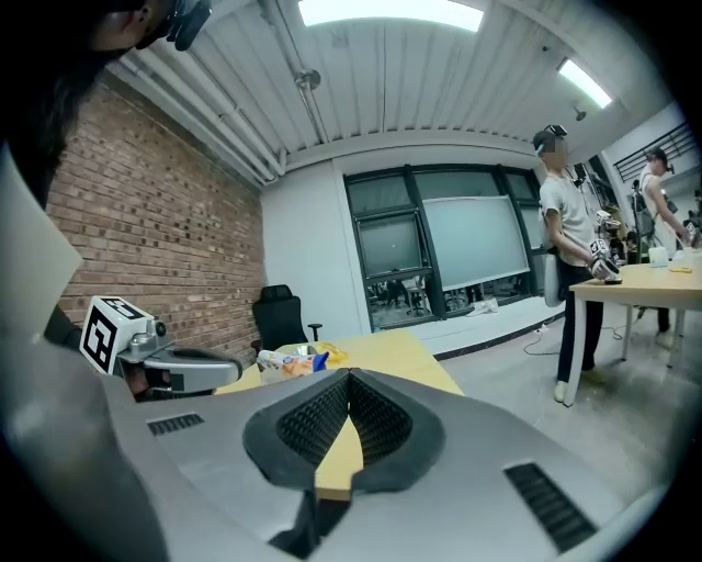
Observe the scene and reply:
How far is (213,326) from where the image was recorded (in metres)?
1.054

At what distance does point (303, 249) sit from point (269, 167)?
116.0 centimetres

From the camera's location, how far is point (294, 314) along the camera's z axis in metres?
1.749

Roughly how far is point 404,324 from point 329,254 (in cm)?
128.0

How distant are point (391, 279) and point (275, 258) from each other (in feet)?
4.813

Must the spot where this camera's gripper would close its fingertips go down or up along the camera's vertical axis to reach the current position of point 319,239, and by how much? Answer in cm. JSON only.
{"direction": "up", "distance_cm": 59.0}

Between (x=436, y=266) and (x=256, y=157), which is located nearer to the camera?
(x=256, y=157)

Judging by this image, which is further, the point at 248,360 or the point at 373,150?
the point at 373,150

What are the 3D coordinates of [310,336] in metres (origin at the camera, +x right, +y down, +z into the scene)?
(-0.456, 0.580, 1.833)

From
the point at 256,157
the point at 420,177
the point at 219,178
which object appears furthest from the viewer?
the point at 420,177

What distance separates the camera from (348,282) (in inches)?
71.76

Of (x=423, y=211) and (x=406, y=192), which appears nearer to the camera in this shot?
(x=423, y=211)

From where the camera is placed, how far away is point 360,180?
2192 millimetres

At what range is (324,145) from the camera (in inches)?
69.69

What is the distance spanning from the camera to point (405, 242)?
2131mm

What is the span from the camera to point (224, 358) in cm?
15.4

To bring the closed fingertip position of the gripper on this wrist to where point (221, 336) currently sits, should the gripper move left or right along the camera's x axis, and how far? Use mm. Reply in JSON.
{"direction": "left", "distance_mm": 1038}

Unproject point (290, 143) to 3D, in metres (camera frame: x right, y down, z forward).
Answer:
(-0.778, -1.838, 1.667)

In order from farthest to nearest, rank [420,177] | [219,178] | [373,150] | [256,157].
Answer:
[420,177] → [373,150] → [256,157] → [219,178]

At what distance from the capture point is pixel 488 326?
159.9 cm

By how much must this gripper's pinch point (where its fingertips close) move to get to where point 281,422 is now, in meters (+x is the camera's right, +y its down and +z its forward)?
(-0.026, 0.012, -0.044)

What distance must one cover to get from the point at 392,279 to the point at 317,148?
1.988 m

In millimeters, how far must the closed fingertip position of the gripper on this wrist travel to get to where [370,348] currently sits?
485

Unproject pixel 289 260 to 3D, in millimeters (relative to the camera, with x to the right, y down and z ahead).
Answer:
(-739, -304, 1904)

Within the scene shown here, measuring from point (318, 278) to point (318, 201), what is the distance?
37.38 inches

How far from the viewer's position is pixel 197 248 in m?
0.999

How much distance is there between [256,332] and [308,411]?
1807 millimetres
